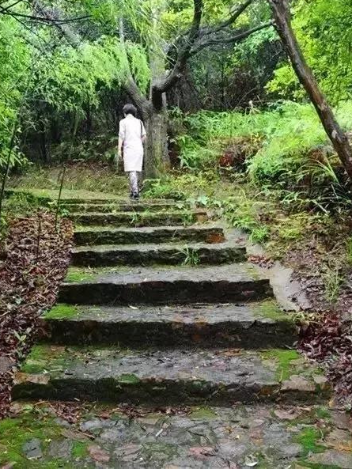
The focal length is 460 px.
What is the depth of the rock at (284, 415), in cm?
290.4
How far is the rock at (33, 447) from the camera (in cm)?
259.2
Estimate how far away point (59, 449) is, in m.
2.604
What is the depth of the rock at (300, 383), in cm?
304.9
